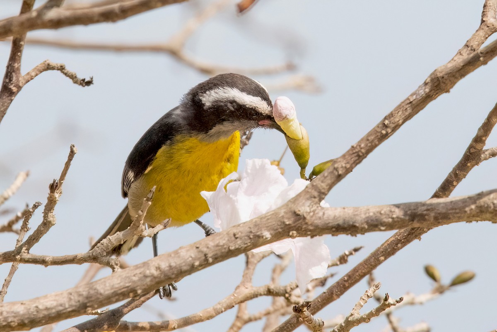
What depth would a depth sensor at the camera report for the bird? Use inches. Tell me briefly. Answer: It's roughly 11.5 inches from the lens.
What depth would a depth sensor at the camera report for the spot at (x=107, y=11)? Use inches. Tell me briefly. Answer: It's roughly 7.1 inches from the lens.
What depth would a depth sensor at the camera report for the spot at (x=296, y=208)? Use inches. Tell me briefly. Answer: It's roughly 7.2 inches from the lens.
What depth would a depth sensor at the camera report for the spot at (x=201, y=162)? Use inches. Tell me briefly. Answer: It's roughly 11.5 inches from the lens.
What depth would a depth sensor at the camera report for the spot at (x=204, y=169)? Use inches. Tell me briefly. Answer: It's roughly 11.5 inches from the lens.
